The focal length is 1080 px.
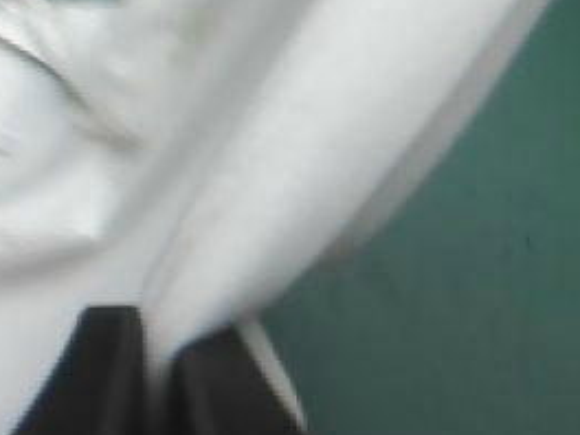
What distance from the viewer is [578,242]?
637mm

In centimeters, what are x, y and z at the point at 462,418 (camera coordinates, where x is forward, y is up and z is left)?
(56.4, -9.7, -8.2)

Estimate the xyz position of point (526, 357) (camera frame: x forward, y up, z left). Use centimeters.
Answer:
(59.0, -7.0, -11.9)

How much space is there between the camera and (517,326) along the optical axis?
1.970 feet

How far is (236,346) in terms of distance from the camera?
0.107 m

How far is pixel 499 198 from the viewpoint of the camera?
64.7 centimetres

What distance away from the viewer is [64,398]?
9.5 cm

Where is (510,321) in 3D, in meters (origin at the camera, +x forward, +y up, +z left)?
(0.602, -0.053, -0.114)

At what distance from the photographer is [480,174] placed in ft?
2.151

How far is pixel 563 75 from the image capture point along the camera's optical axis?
0.710m

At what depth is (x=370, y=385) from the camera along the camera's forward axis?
56.7cm

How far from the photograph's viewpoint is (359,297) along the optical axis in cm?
59.7
